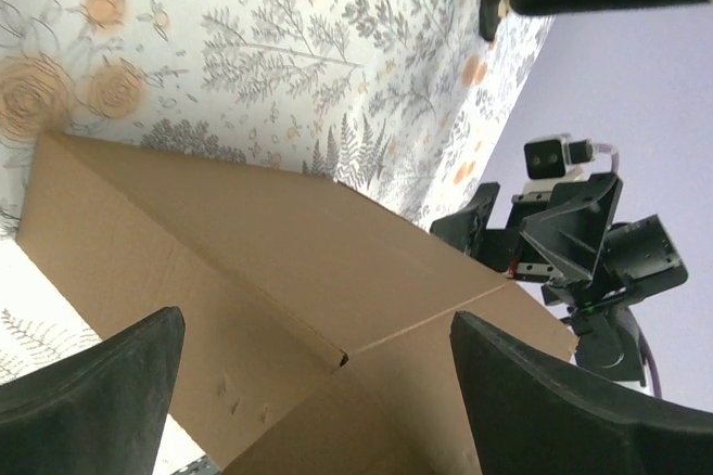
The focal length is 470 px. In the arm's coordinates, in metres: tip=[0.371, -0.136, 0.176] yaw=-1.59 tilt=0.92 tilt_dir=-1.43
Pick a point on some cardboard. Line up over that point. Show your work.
Cardboard: at (318, 291)
Where the gripper would land: (303, 302)
Gap right in the image ~ 0.015 m
Gap up in the image ~ -0.013 m (as if seen from straight overhead; perspective puts the point's pixel above the landing spot)
Image right, in the arm's axes = (cos(yaw), sin(yaw)) = (cos(-1.59), sin(-1.59)) = (-0.019, -1.000)
Image up, in the arm's axes = (-sin(yaw), cos(yaw)) = (1.000, -0.019)
Move = gap right * image right + gap up * image up = 0.015 * (-0.019, -1.000) + (-0.013) * (1.000, -0.019) = (-0.013, -0.015) m
New position = tip + move = (0.371, -0.136) + (-0.013, -0.015) = (0.358, -0.151) m
Distance to move = sqrt((-0.013)**2 + (-0.015)**2) = 0.01985 m
Already lined up (within 0.02 m)? 0.01985 < 0.02, so yes
